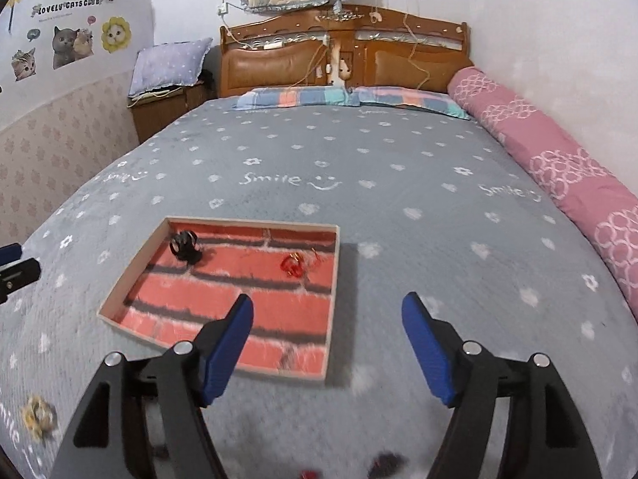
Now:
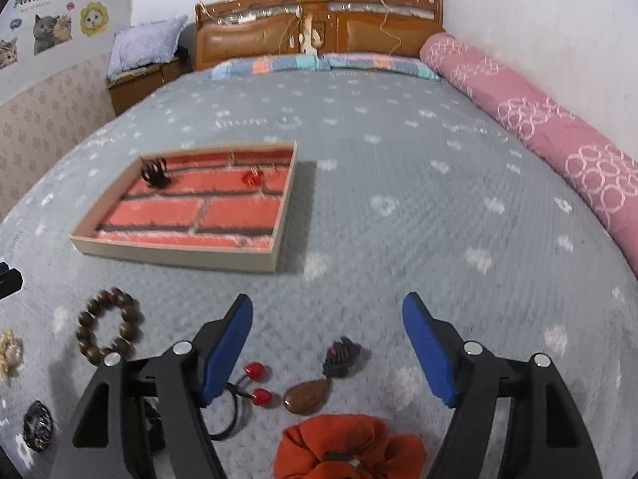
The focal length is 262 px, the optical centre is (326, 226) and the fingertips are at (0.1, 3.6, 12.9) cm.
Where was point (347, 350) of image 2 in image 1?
[389, 460]
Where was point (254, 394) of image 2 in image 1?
out of view
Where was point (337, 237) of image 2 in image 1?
[383, 348]
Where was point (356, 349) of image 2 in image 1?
[397, 459]
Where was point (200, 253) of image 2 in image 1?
[251, 370]
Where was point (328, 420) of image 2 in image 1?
out of view
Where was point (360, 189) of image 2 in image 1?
[404, 286]
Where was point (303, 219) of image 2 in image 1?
[349, 324]
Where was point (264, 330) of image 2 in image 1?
[316, 441]
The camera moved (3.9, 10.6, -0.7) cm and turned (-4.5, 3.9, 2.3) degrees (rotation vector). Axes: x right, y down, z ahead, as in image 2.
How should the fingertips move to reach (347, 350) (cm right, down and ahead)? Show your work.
Same point in image 1: (389, 460)
Lens distortion: too large to triangulate
Estimated depth ≈ 18.7 cm
Right of the camera ≈ 1.6 cm
Down from the camera ≈ 9.6 cm
Offset = (right, down, depth) - fingertips = (1.6, 9.6, 18.7) - (0.1, 3.6, 12.9) = (1.5, 6.0, 5.8) cm
Would the fingertips close on that exact spot? no
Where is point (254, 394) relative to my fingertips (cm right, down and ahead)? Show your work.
Same point in image 1: out of view, so can't triangulate
Estimated depth ≈ 16.4 cm
Right of the camera ≈ -5.5 cm
Down from the camera ≈ 12.8 cm
Offset = (right, down, depth) - fingertips = (-5.5, 12.8, 16.4) - (0.1, 3.6, 12.9) = (-5.6, 9.2, 3.5) cm
Would the fingertips close on that exact spot? no
